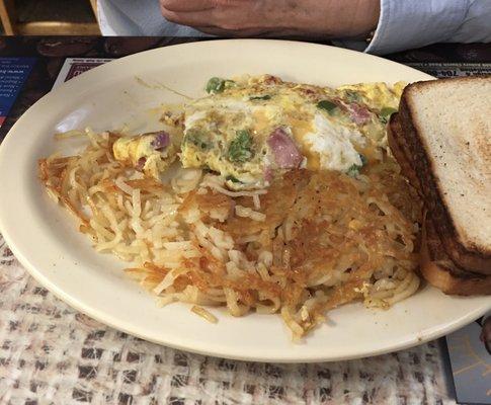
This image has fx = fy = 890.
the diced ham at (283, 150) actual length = 28mm.
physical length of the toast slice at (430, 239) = 112mm.
